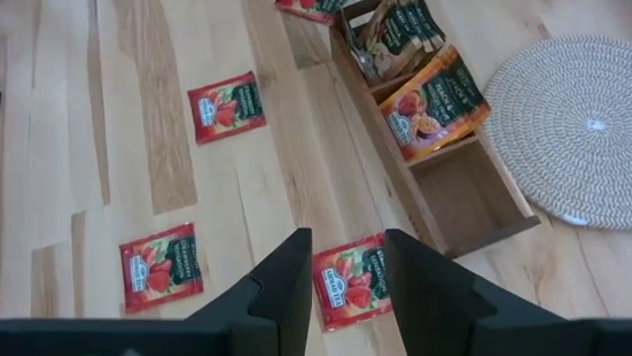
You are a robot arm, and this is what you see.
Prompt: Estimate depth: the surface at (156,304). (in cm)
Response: approximately 33.3 cm

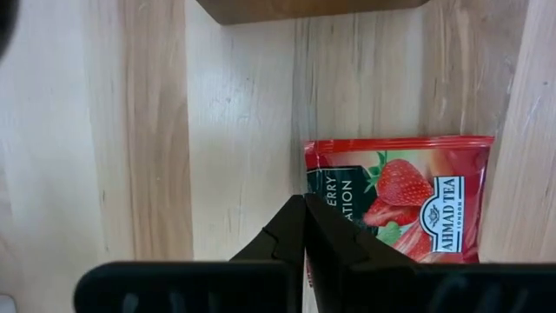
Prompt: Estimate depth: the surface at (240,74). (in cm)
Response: approximately 11.5 cm

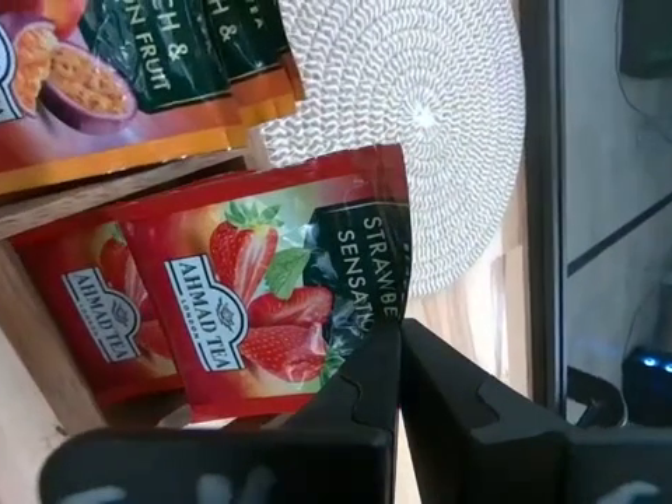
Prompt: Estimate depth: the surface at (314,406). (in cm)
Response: approximately 6.4 cm

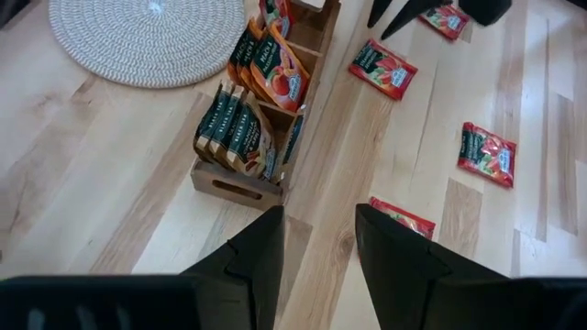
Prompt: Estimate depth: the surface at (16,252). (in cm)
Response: approximately 22.9 cm

